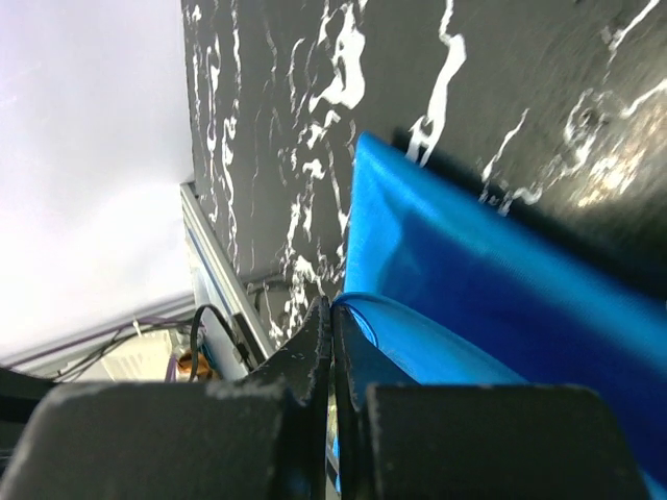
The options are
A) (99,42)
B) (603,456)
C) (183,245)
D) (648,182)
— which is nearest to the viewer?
(603,456)

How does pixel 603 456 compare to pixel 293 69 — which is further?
pixel 293 69

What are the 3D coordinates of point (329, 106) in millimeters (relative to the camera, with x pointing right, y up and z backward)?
(-4, 71, -197)

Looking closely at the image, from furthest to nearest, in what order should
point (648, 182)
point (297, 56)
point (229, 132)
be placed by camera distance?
point (229, 132), point (297, 56), point (648, 182)

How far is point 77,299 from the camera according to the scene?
0.633 meters

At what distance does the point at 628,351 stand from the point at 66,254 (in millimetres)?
640

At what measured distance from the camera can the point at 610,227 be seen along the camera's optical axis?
104 mm

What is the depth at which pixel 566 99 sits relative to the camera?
0.341 ft

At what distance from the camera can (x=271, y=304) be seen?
0.373 metres

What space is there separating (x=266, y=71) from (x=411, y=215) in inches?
5.81

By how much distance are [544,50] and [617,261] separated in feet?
0.191

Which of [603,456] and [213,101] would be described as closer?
[603,456]

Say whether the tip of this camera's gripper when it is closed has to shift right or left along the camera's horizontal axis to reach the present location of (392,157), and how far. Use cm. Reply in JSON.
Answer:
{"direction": "right", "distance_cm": 2.3}

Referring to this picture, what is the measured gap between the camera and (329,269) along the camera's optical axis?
0.249m

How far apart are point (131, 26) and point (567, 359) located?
1.470ft

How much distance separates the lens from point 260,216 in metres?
0.327

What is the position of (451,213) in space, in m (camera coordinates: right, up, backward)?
(0.038, 0.014, -0.136)

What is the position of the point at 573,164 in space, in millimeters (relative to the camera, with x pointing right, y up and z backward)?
(62, 24, -107)

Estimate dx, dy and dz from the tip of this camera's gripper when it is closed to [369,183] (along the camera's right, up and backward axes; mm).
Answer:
(15, 48, -18)

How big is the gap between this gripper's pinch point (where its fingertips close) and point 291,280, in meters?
0.164

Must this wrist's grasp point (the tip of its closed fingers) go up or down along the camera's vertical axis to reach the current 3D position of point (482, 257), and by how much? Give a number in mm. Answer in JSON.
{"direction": "up", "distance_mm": 18}

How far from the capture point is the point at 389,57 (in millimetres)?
153

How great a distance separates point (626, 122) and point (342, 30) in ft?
0.395

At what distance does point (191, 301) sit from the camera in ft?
2.539

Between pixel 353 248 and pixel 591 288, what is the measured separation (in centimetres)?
10.4

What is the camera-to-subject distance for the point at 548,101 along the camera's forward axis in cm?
10.8

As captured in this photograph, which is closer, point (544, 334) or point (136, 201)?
point (544, 334)
